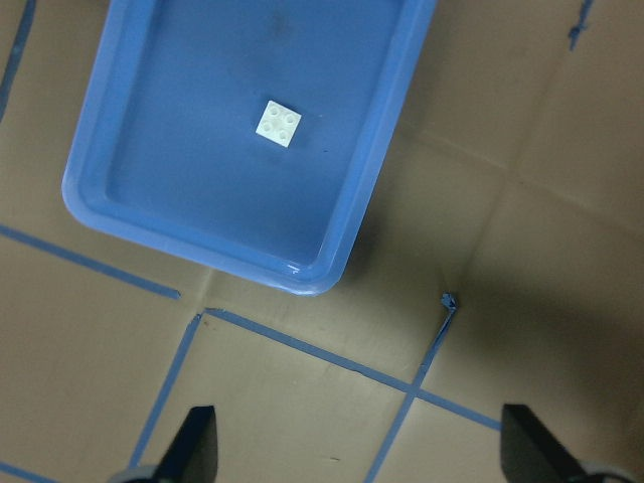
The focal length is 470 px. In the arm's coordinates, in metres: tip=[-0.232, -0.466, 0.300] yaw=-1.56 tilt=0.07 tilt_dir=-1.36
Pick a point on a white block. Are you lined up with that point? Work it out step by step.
White block: at (278, 123)
Spot straight below the gripper: (320, 274)
Offset right in the image ≈ -0.034 m
Offset up in the image ≈ 0.141 m
Image right, in the arm's axes = (cos(yaw), sin(yaw)) = (cos(-1.56), sin(-1.56)) = (0.011, -1.000)
Image up, in the arm's axes = (-sin(yaw), cos(yaw)) = (1.000, 0.011)
Move = offset right · image right + offset up · image up = -0.034 · (0.011, -1.000) + 0.141 · (1.000, 0.011) = (0.141, 0.036) m
Target = tip + move = (-0.232, -0.466) + (0.141, 0.036) = (-0.091, -0.430) m
Length of the move = √(0.141² + 0.036²) = 0.146 m
Lined up (within 0.02 m)? 0.146 ≥ 0.02, so no
